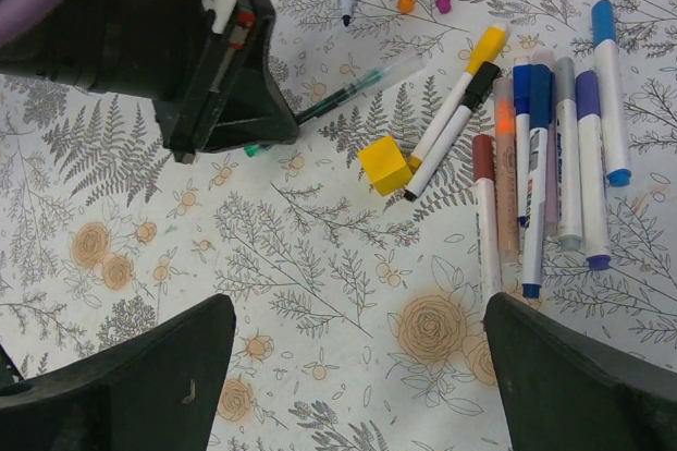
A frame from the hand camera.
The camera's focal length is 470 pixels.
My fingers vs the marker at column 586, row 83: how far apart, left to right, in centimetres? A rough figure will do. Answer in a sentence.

The sideways correction needed to align the end effector with the marker at column 586, row 83 is 14 cm to the right.

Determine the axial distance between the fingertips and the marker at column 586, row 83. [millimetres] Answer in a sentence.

In the pointing direction, the distance still to close between the jaws and the marker at column 586, row 83 is 177 mm.

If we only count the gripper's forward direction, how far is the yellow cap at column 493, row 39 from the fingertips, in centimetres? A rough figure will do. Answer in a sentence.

Only counting the approach direction, the yellow cap at column 493, row 39 is forward of the fingertip plane by 22 cm.

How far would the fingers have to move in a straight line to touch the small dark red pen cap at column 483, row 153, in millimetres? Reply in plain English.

Straight-line range from the fingertips to the small dark red pen cap at column 483, row 153: 181 mm.

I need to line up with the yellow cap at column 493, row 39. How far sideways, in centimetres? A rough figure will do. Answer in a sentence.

To line the gripper up with the yellow cap at column 493, row 39, it needs to move 9 cm to the right.

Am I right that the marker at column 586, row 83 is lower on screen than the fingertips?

No.

